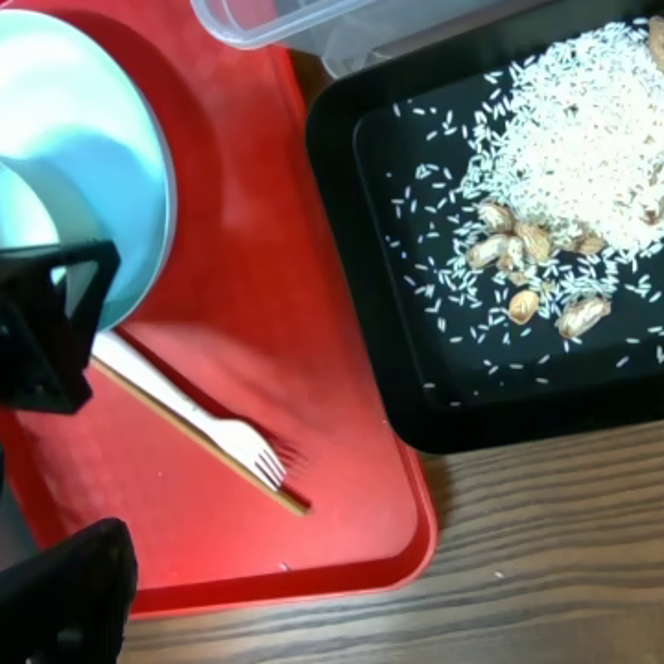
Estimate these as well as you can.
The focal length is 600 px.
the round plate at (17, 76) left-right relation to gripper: Left
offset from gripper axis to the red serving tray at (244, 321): Left 106 mm and down 72 mm
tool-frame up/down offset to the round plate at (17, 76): Up 62 mm
